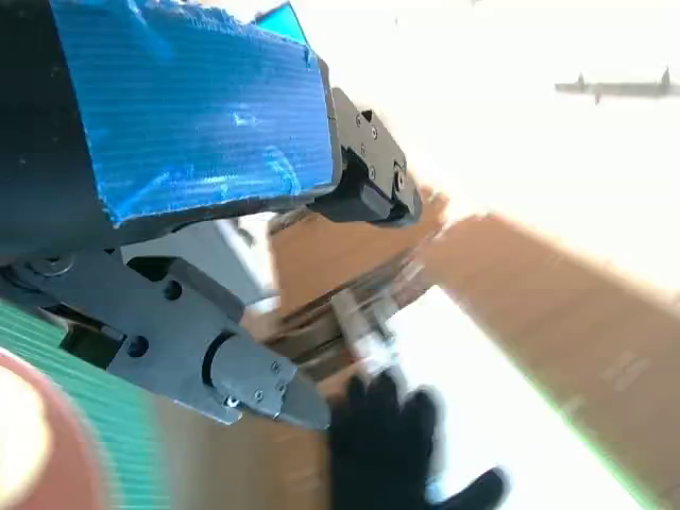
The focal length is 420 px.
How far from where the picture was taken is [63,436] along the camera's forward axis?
10.22 inches

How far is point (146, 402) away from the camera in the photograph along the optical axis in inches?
21.01

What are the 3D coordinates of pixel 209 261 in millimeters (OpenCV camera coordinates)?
(-283, 9, 918)

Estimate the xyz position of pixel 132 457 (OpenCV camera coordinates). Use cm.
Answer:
(-22.7, 22.0, 45.5)

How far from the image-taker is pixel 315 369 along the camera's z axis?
272.7 cm

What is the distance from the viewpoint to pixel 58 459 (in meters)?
0.256

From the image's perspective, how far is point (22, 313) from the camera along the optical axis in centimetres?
40.4

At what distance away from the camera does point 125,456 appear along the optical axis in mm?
445

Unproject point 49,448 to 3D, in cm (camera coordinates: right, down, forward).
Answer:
(-18.0, 11.9, 25.7)

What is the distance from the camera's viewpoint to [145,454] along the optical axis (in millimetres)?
479

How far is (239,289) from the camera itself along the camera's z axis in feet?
3.111

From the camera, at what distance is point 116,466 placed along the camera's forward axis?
424mm
